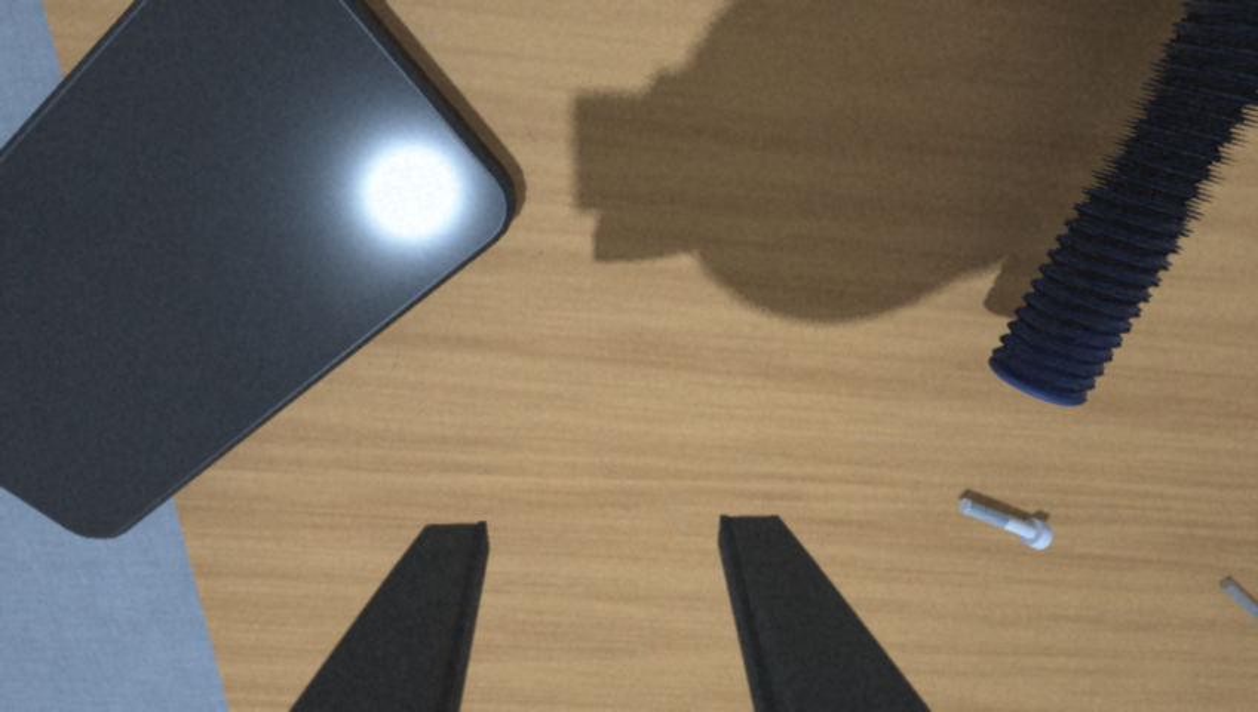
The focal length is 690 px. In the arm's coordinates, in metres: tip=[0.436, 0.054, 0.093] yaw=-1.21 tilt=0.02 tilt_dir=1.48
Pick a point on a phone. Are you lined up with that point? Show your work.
Phone: at (215, 239)
Going straight down, the gripper lands at: (605, 321)
Offset right in the picture ≈ -0.079 m
Offset up in the picture ≈ 0.022 m
Picture right, in the arm's axes = (cos(yaw), sin(yaw)) = (cos(-1.21), sin(-1.21)) = (0.353, -0.936)
Picture up, in the arm's axes = (-sin(yaw), cos(yaw)) = (0.936, 0.353)
Move = offset right * picture right + offset up * picture up = -0.079 * (0.353, -0.936) + 0.022 * (0.936, 0.353) = (-0.007, 0.082) m
Target = tip + move = (0.436, 0.054) + (-0.007, 0.082) = (0.429, 0.136) m
Length of the move = sqrt((-0.007)^2 + 0.082^2) = 0.082 m
Lined up (within 0.02 m)? 0.082 >= 0.02, so no
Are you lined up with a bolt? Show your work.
Bolt: at (1137, 208)
Going straight down, the gripper lands at: (605, 321)
Offset right in the picture ≈ 0.093 m
Offset up in the picture ≈ 0.036 m
Picture right, in the arm's axes = (cos(yaw), sin(yaw)) = (cos(-1.21), sin(-1.21)) = (0.353, -0.936)
Picture up, in the arm's axes = (-sin(yaw), cos(yaw)) = (0.936, 0.353)
Move = offset right * picture right + offset up * picture up = 0.093 * (0.353, -0.936) + 0.036 * (0.936, 0.353) = (0.067, -0.074) m
Target = tip + move = (0.436, 0.054) + (0.067, -0.074) = (0.503, -0.020) m
Length of the move = sqrt(0.067^2 + (-0.074)^2) = 0.100 m
Lined up (within 0.02 m)? 0.100 >= 0.02, so no
